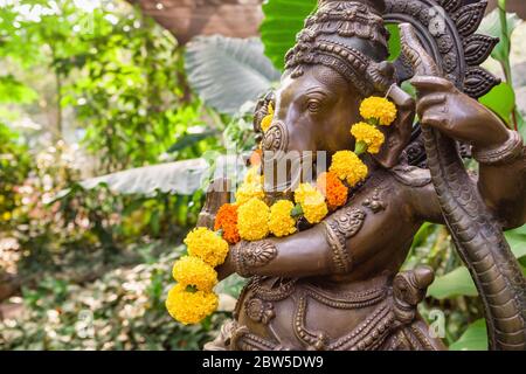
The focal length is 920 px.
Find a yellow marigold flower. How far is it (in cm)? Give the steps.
Location: (189, 304)
Opposite edges: (165, 303), (216, 306)
Apparent size = sqrt((216 - 165)^2 + (306 - 303)^2) = 51 px
Real size ≈ 5.7 cm
Depth = focal length * real size / apparent size = 920 * 5.7 / 51 = 102.8 cm
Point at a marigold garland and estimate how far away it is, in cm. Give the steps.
Location: (274, 216)
Opposite edges: (166, 300), (395, 109)
Apparent size = sqrt((395 - 166)^2 + (300 - 109)^2) = 298 px
Real size ≈ 33.0 cm
Depth = focal length * real size / apparent size = 920 * 33.0 / 298 = 101.9 cm
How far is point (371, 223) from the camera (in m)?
1.00
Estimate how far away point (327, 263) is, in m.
0.99
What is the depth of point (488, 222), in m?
0.94
